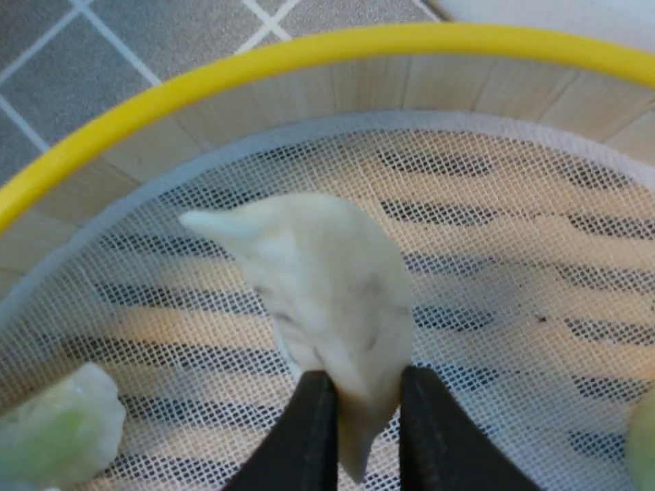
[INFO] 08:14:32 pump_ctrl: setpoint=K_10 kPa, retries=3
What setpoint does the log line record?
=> K_10 kPa
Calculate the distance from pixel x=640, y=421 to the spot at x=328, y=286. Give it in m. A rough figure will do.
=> 0.09
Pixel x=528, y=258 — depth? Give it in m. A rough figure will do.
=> 0.16
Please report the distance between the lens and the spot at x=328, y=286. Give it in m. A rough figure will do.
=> 0.11
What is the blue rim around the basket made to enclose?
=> The rim is yellow, not blue; it encloses a mesh-lined base.
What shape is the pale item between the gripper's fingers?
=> It is plump in the middle and tapers to a point at each end.
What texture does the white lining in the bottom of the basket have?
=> A fine mesh or net weave
